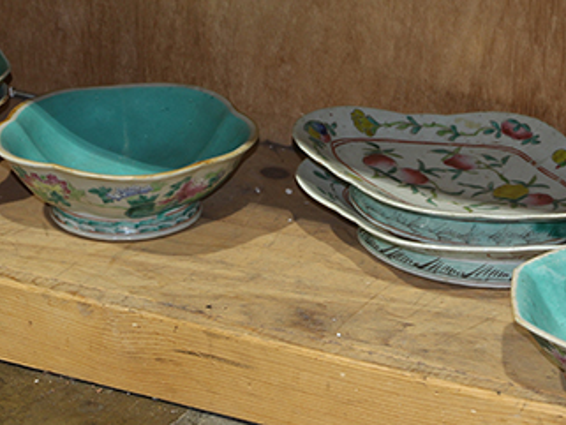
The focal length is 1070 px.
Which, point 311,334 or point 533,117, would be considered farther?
point 533,117

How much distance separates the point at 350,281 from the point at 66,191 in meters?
0.30

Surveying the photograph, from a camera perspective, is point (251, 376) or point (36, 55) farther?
point (36, 55)

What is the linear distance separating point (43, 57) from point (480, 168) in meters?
0.65

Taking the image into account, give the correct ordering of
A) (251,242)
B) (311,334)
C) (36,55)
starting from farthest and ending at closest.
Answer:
(36,55), (251,242), (311,334)

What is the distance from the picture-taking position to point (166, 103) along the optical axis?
1.29 meters

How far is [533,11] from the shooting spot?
3.84ft

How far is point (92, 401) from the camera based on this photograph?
1.04 meters

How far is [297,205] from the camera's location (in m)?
1.22

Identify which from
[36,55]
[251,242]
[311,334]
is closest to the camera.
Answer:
[311,334]

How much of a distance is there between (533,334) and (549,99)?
44cm

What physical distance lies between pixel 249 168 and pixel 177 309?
0.35 metres

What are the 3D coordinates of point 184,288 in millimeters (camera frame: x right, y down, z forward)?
(-97, 74, 1040)

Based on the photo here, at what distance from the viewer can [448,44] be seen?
4.03 feet

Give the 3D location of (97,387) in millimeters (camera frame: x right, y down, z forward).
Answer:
(-186, 176, 1066)

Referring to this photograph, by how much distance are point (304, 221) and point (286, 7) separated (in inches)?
11.2

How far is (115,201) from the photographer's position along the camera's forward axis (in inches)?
41.7

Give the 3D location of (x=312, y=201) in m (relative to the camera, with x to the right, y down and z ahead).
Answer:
(0.03, -0.01, 1.24)

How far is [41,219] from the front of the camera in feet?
3.85

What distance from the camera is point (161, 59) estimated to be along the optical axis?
1.40 meters

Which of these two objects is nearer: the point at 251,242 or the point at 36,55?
the point at 251,242

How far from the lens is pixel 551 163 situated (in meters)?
1.17

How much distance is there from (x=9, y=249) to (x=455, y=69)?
542 mm
